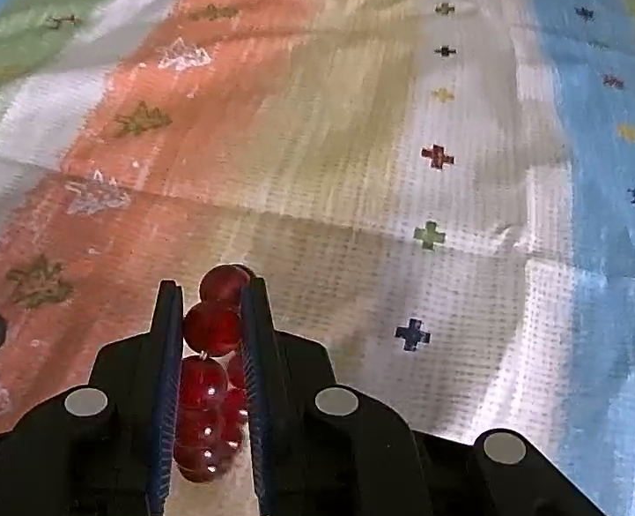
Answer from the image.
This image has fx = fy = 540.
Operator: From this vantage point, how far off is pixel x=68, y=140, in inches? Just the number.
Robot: 12.8
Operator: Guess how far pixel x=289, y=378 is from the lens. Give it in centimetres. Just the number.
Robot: 9.2
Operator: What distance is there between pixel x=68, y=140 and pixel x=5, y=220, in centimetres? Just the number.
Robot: 7.3
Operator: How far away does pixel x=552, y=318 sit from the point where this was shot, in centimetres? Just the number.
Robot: 25.6
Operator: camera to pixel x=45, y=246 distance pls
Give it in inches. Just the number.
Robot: 10.9
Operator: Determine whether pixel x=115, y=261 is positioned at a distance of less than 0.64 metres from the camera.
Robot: Yep.
